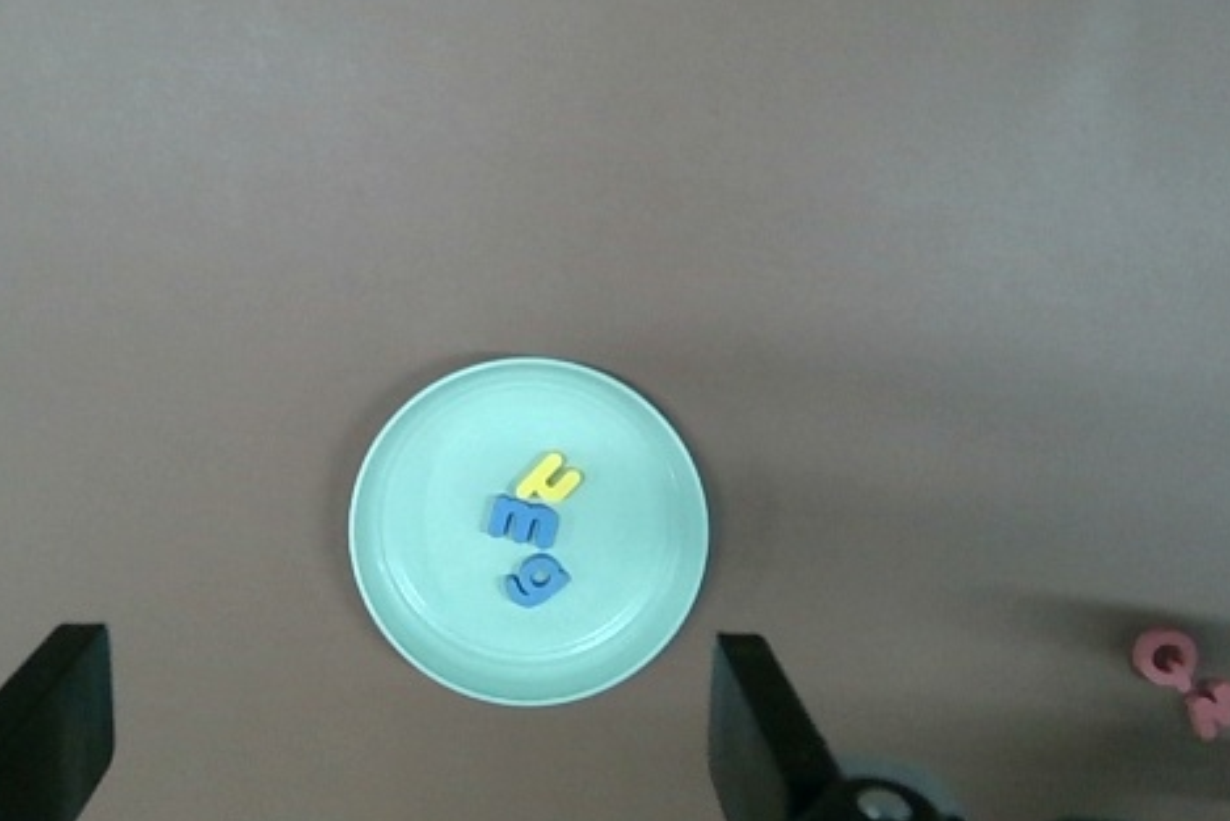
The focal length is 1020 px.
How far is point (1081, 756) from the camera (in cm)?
59.6
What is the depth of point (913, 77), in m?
0.562
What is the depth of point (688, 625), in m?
0.595
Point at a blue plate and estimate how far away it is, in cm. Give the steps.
Pixel: (512, 630)
Edge pixels: (350, 531), (706, 531)
Size in pixels = 706 - 350 = 356 px
Physical size: about 19.9 cm
Distance = focal length * physical size / size in pixels = 1020 * 19.9 / 356 = 57.0 cm
